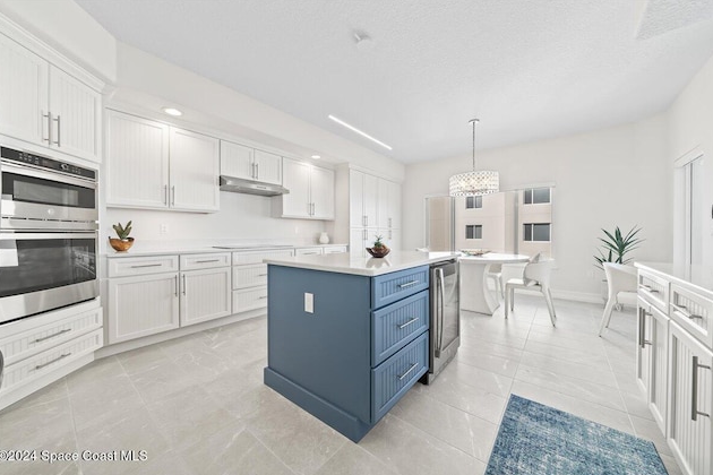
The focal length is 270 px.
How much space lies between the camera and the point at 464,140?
4.67 meters

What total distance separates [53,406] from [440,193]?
5.93 meters

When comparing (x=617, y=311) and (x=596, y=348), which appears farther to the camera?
(x=617, y=311)

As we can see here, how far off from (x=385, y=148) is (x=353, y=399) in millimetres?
4495

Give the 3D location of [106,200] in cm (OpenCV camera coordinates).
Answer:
(-230, -34, 252)

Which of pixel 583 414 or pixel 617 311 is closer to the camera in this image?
pixel 583 414

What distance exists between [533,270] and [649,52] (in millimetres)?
2222

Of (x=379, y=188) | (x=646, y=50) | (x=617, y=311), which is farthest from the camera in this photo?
(x=379, y=188)

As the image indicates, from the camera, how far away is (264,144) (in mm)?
3761

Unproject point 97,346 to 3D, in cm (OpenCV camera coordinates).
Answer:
(-209, 88, 223)

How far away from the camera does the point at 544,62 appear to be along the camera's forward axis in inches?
97.6

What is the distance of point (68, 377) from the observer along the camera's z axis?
2.07m

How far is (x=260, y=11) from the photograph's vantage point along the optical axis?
6.52 feet

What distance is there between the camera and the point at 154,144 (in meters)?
2.84

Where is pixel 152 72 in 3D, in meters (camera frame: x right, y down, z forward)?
(-1.84, -1.48, 2.46)

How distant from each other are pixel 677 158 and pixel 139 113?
20.1 ft

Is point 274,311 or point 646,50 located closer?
point 274,311

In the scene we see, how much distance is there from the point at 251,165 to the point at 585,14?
3.54 m

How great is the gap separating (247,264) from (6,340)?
1.90 metres

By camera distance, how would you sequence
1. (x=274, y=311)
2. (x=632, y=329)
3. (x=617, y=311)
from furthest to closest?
(x=617, y=311)
(x=632, y=329)
(x=274, y=311)

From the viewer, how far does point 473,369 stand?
220 cm

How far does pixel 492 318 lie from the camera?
11.4 feet

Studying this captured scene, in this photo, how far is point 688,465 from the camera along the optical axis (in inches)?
43.5
